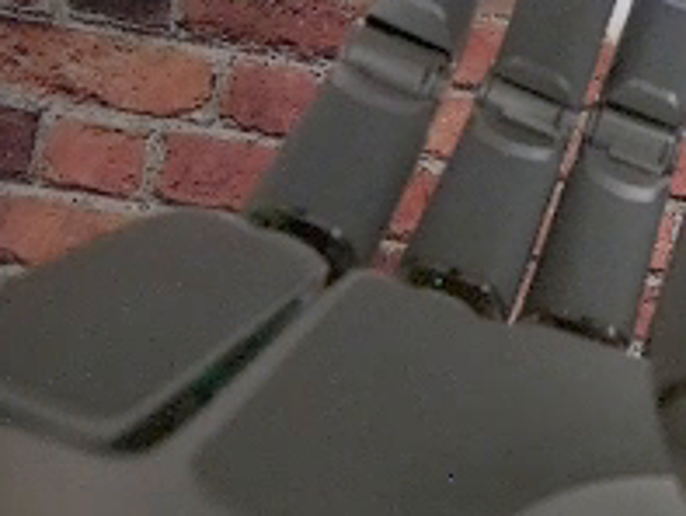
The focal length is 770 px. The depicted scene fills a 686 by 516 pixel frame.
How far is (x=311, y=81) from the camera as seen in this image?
0.763m

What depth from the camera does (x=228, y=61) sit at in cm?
77.9

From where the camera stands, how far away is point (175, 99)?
2.602 feet

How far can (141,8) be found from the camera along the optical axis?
2.599ft

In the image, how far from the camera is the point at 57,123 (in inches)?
32.15

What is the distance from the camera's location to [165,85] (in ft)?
2.604

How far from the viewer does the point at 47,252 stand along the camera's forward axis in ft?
2.721
